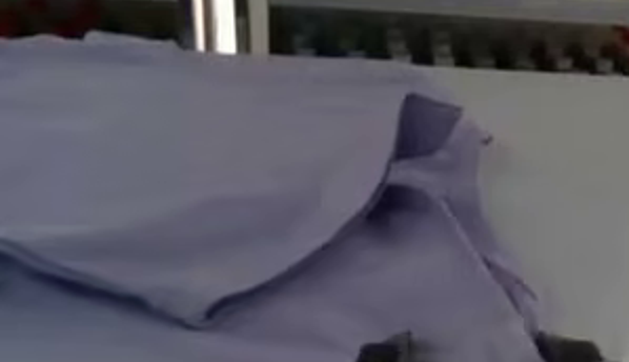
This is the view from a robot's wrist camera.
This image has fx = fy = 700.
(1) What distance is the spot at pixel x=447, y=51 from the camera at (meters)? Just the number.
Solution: 1.030
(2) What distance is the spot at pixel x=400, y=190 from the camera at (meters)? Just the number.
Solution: 0.295
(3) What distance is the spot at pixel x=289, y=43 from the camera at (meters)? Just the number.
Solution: 1.086
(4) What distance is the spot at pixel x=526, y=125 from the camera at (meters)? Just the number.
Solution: 0.354
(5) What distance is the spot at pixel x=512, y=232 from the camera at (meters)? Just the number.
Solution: 0.273
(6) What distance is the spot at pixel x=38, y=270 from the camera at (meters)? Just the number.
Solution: 0.277
